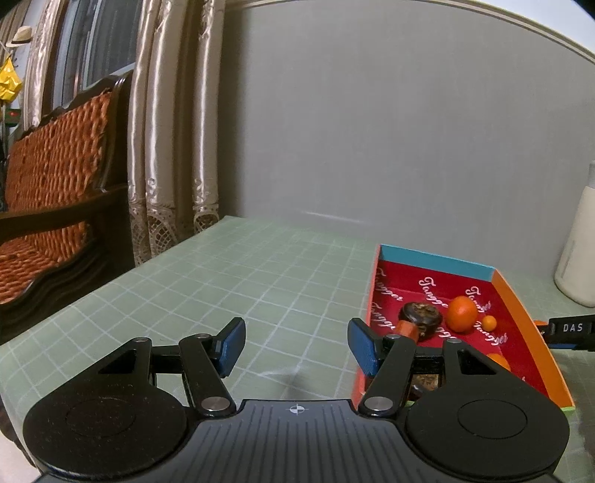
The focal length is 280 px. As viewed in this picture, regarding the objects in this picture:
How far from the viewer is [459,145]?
429mm

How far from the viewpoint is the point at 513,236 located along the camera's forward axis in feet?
1.434

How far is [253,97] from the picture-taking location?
53.9 cm

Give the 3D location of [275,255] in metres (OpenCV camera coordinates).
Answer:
(-0.033, -0.001, 0.416)

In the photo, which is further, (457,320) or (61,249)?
(61,249)

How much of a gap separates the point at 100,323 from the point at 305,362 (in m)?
0.209

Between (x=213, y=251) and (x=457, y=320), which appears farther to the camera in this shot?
(x=213, y=251)

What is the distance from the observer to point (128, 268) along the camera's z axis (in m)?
0.626

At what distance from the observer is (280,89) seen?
1.683 ft

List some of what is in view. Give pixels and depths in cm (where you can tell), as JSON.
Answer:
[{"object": "red-lined box", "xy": [509, 300], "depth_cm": 24.8}, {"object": "dark mangosteen", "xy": [422, 318], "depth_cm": 24.5}, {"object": "mandarin", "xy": [462, 313], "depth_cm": 25.0}, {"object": "white bottle", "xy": [578, 253]}]

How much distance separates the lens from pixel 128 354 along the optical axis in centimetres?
8.0

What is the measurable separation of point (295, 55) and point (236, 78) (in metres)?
0.150

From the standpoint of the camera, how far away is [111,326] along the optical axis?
0.745 feet

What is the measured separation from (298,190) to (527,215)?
0.495 metres

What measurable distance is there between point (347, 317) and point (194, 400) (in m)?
0.240

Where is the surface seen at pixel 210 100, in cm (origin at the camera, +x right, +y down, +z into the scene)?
(-18.2, -32.9, 50.0)

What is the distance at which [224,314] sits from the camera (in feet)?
0.902

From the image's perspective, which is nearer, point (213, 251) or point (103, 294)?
point (103, 294)
